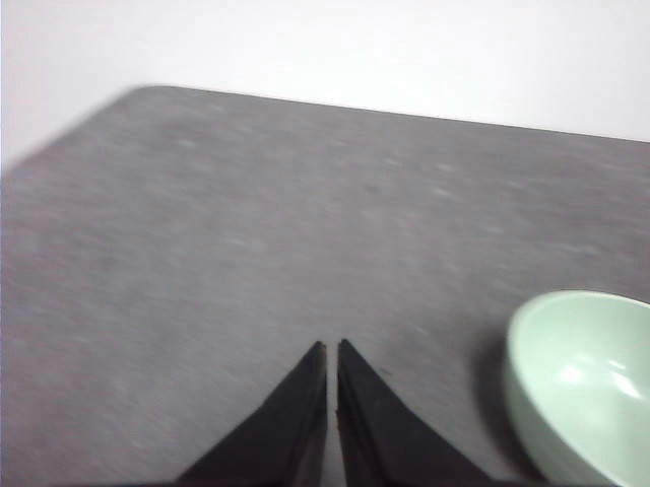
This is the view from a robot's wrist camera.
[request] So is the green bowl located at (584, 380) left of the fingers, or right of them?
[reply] right
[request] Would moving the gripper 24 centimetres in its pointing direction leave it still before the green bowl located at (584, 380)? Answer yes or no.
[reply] no
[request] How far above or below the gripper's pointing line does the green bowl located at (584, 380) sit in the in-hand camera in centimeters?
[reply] down by 9.8
